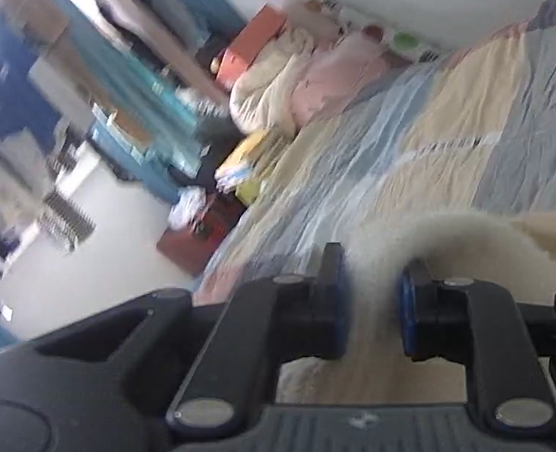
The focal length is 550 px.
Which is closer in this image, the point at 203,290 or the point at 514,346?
the point at 514,346

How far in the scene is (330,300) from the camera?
0.10 metres

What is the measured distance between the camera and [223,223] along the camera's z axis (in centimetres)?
224.5

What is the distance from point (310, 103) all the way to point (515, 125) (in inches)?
50.85

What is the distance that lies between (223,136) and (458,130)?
1.54 metres

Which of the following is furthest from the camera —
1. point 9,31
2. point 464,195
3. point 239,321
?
point 9,31

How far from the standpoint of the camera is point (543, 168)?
1.939ft

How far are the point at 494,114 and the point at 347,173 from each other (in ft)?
1.07

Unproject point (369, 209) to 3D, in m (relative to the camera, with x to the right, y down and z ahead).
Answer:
(0.147, -0.027, 0.864)

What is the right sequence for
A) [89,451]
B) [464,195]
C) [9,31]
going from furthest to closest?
[9,31]
[464,195]
[89,451]

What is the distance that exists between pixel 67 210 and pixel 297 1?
1.26m

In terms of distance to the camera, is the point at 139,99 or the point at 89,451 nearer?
the point at 89,451

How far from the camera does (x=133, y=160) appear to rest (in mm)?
1946

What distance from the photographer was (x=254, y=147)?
6.479ft

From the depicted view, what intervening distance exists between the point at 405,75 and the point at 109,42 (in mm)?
1176

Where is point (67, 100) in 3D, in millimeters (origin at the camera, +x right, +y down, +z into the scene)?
(-655, -356, 1552)

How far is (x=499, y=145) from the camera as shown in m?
0.70

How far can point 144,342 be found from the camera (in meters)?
0.08

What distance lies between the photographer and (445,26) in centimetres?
190.0

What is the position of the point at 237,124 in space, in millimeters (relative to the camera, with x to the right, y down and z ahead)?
(-173, -420, 2251)

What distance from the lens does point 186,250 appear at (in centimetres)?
244.7

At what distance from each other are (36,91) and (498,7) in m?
1.60

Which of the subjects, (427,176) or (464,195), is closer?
(464,195)
